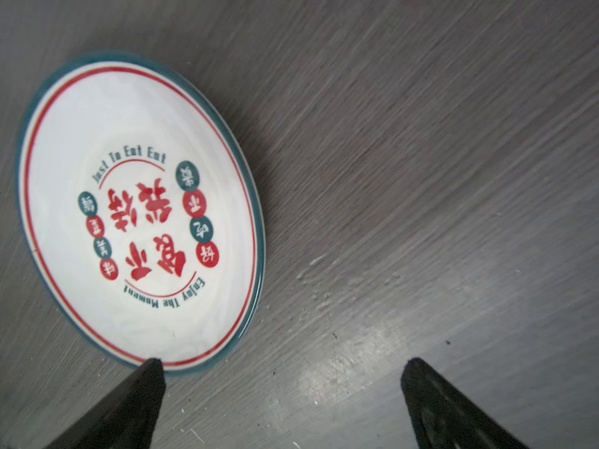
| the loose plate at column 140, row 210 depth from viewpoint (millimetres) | 171 |
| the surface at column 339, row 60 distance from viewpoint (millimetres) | 130 |
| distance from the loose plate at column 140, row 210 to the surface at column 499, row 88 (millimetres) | 213 |
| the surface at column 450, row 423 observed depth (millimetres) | 71 |
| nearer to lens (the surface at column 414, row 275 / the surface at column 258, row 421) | surface at column 414, row 275 |
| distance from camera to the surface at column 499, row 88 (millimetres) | 117 |
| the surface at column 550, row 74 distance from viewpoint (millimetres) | 112 |
